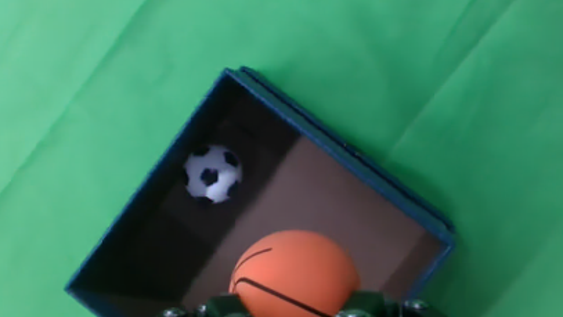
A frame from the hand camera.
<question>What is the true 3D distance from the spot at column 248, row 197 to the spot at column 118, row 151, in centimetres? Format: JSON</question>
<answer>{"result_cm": 9.1}</answer>
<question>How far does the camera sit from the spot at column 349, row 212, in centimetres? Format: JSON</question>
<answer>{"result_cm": 38.5}</answer>
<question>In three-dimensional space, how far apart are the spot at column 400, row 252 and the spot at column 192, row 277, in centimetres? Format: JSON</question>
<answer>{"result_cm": 13.1}</answer>
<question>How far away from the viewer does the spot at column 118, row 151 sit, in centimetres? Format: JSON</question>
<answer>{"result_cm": 40.8}</answer>
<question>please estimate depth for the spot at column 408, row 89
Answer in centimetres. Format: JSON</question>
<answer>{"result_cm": 37.8}</answer>
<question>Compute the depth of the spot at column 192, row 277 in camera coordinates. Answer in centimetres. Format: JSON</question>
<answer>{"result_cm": 40.2}</answer>
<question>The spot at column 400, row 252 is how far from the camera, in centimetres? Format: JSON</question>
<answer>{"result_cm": 38.2}</answer>
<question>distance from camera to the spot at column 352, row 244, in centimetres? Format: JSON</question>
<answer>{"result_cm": 38.6}</answer>
